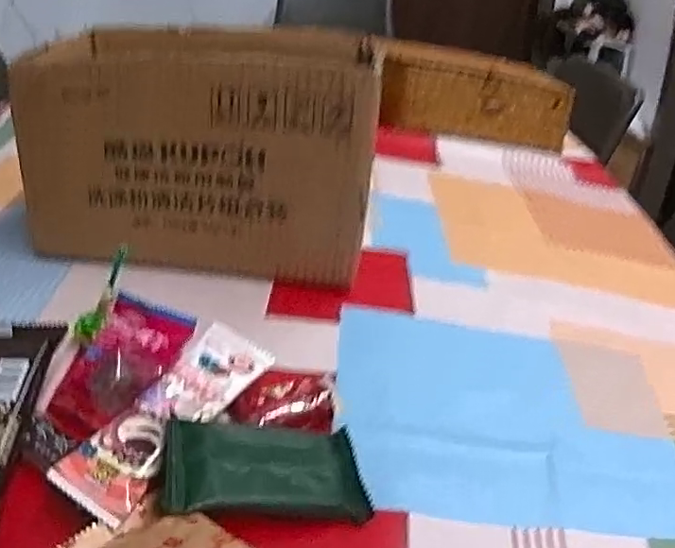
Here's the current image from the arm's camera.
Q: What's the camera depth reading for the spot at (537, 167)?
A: 68.8 cm.
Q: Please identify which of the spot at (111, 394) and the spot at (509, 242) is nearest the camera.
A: The spot at (111, 394).
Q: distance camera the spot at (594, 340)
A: 39.1 cm.
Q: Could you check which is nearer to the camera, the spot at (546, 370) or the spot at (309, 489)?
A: The spot at (309, 489).
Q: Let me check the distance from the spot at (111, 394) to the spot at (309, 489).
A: 10.5 cm.
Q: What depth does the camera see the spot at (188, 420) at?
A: 24.1 cm.
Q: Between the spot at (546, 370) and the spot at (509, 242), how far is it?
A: 17.0 cm.
